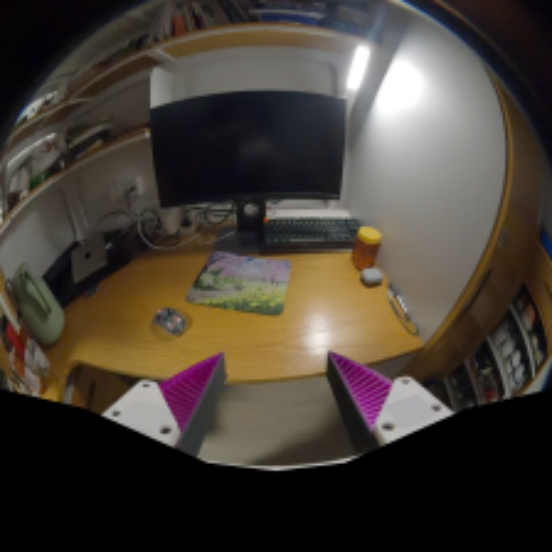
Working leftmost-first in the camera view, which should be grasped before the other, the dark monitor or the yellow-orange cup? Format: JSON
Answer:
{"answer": "the dark monitor"}
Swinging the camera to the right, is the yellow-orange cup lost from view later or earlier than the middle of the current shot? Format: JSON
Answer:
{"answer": "later"}
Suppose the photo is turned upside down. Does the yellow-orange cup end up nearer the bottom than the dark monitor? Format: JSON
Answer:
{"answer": "no"}
